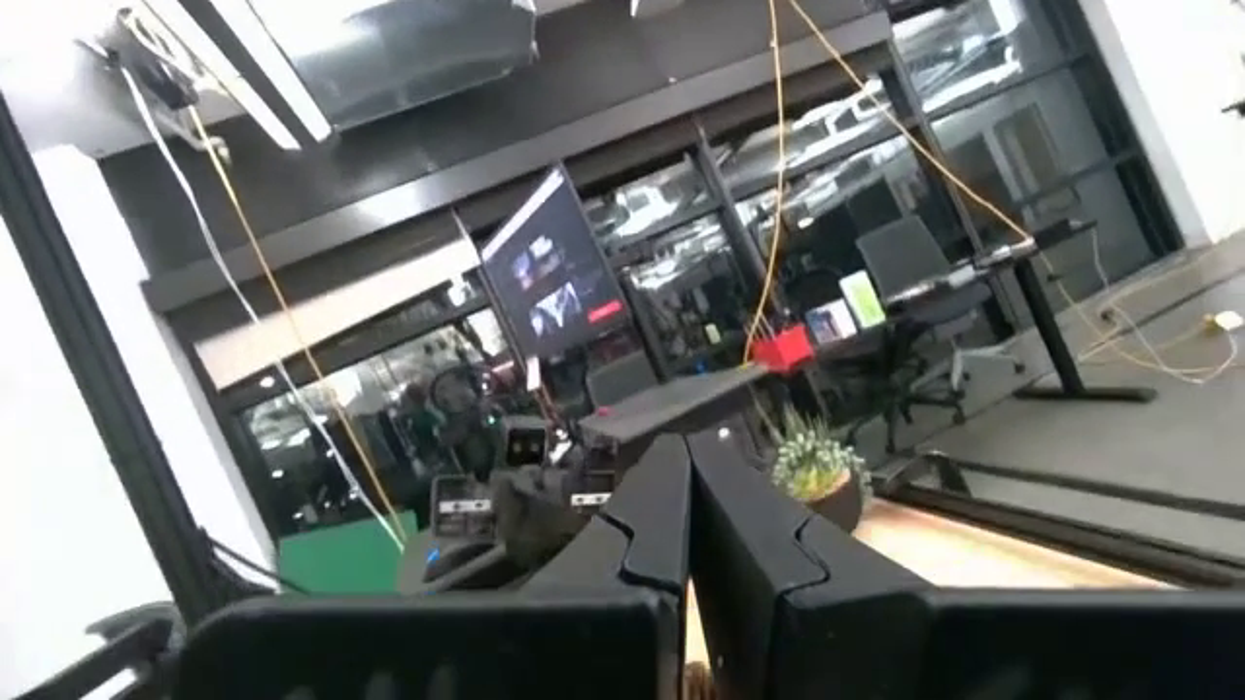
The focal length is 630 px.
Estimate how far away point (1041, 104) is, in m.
4.66
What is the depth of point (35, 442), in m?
2.21
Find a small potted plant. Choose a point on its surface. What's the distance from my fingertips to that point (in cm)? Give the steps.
Where the fingertips would meet: pixel (696, 457), depth ≈ 10.9 cm
Small potted plant: pixel (819, 465), depth ≈ 68.5 cm
Forward = object depth - fingertip depth = 68.5 - 10.9 = 57.6 cm
Right of the fingertips ≈ 19.0 cm
Down from the fingertips ≈ 10.7 cm
Total distance = √(forward² + right² + down²) = √(57.6² + 19.0² + 10.7²) = 61.6 cm
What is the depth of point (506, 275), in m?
1.53
